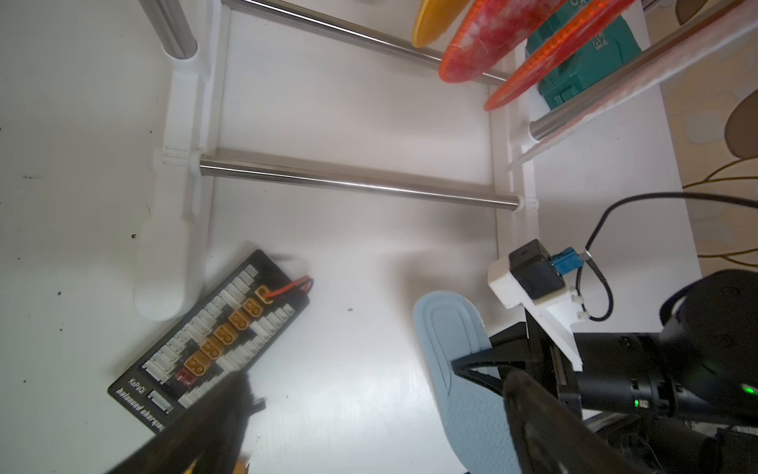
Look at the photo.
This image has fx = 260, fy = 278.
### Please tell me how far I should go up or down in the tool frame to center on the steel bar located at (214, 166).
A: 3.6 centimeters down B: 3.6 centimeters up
B

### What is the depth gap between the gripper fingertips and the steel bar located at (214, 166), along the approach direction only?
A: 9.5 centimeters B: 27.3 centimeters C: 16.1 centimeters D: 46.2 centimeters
C

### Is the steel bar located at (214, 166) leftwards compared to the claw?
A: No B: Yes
B

